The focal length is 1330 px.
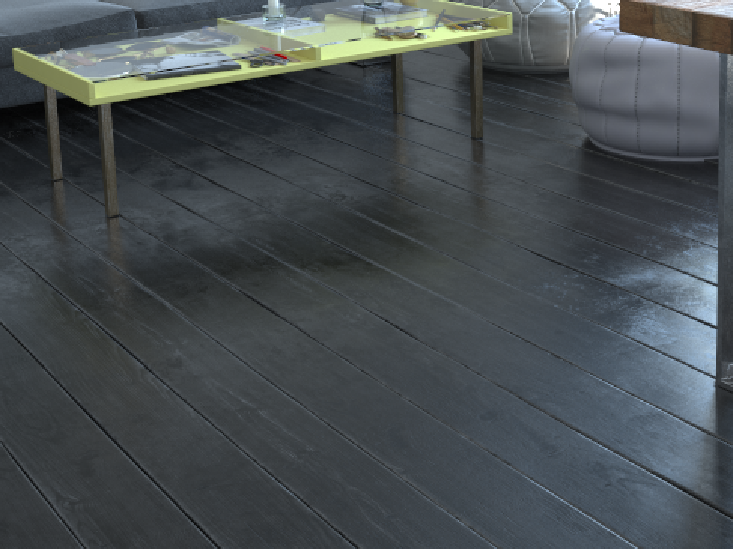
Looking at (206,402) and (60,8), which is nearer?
(206,402)

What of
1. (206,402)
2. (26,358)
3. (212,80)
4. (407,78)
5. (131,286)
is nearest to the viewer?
(206,402)

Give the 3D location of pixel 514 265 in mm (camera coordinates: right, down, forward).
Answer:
(341, -26, 3195)

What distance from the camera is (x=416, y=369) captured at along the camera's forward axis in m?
2.67

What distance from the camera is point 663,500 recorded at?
7.31 feet

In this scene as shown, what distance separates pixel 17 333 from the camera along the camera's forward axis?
2.86 m

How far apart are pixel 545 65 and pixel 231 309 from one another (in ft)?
7.90

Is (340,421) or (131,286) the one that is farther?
(131,286)

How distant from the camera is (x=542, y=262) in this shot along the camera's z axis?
3.21 m

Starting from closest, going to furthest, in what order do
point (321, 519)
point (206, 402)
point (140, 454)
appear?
point (321, 519), point (140, 454), point (206, 402)

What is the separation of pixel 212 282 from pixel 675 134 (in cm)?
150

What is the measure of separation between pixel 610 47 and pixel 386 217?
91cm

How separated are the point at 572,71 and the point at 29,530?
8.05 ft

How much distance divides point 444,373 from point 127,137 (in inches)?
80.5

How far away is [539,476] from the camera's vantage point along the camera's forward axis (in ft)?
7.54

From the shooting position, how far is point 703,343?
2770 mm

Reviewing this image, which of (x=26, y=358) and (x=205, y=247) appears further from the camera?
(x=205, y=247)

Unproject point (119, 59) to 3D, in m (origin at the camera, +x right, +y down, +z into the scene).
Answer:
(-2.03, -1.75, 10.75)

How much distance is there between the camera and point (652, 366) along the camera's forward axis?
2.68m

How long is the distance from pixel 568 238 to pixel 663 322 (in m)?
0.53

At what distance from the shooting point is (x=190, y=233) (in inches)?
135

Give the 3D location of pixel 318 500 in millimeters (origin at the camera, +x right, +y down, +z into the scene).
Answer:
(-81, 355, 2228)

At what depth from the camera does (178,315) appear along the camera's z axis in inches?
116
